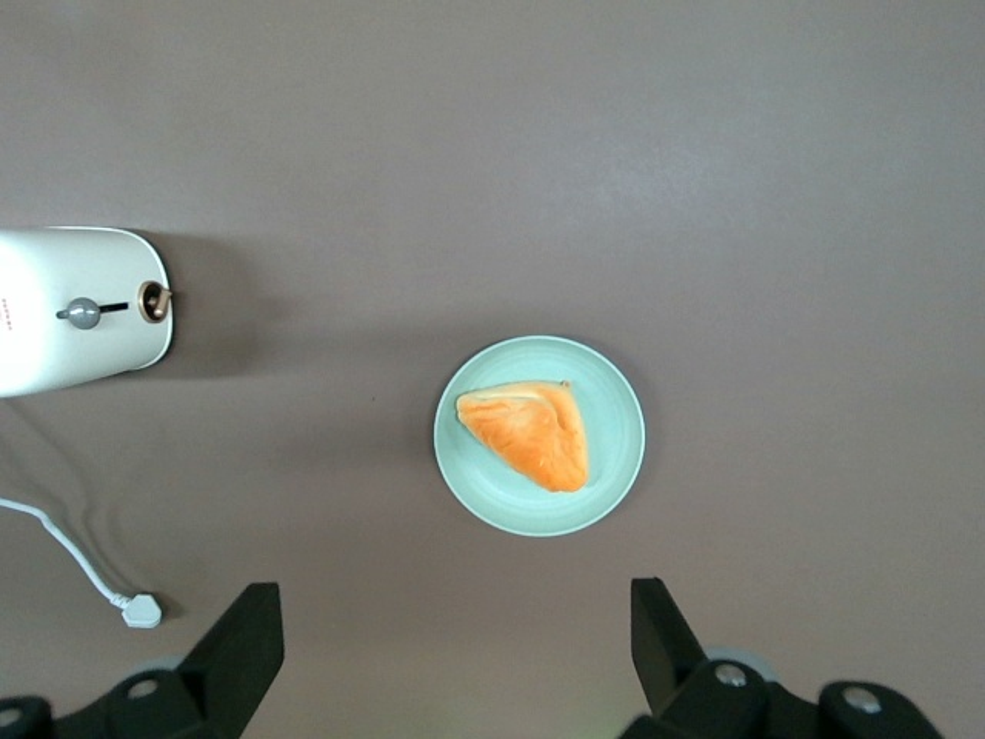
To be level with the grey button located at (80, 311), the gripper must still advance 29.8 centimetres.
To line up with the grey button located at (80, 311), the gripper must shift left.
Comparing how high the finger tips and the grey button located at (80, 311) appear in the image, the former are lower.
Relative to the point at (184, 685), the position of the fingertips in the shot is higher.
